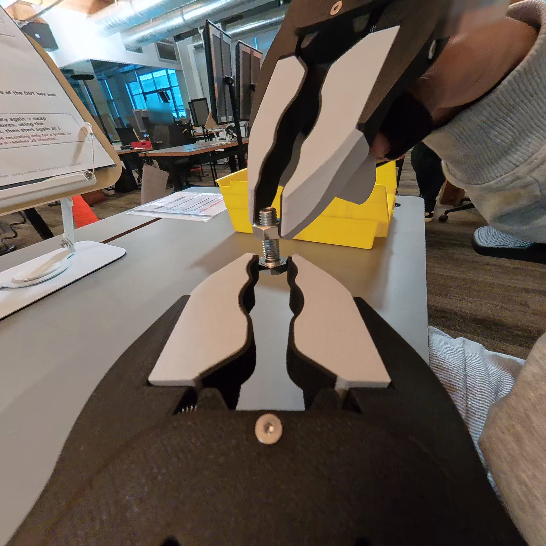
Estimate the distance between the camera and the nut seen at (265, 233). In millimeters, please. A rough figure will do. Around 121mm.
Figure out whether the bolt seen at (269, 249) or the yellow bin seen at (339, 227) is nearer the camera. The bolt.
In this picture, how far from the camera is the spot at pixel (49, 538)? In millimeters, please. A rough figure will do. Around 37mm.
